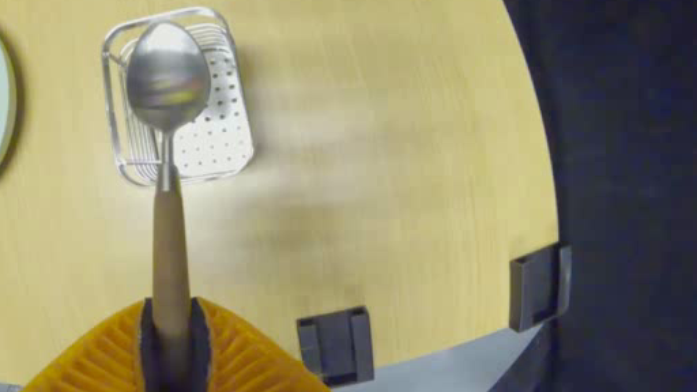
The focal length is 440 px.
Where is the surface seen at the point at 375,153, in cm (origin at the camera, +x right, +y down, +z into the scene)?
(1.9, -3.4, 31.7)

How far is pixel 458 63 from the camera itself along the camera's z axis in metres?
0.32

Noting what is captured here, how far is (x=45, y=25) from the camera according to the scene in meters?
0.27

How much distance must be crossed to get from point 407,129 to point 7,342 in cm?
39.1

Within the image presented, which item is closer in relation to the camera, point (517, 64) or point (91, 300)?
point (91, 300)

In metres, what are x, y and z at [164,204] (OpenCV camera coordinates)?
(-0.063, 0.005, 0.142)

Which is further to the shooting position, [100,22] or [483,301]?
[483,301]

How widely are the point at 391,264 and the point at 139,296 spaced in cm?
18.7

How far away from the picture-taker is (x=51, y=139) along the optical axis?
0.28 metres

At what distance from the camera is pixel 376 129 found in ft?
1.04

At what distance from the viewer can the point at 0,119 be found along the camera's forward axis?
26.3 centimetres

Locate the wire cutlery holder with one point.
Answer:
[208, 147]

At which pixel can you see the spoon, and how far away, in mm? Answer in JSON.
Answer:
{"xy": [168, 79], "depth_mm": 165}

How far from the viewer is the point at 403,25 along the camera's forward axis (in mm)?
314

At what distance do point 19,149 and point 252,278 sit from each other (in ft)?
0.72

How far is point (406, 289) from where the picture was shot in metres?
0.33

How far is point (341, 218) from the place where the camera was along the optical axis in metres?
0.32

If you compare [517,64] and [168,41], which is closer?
[168,41]

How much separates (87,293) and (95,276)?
0.02m
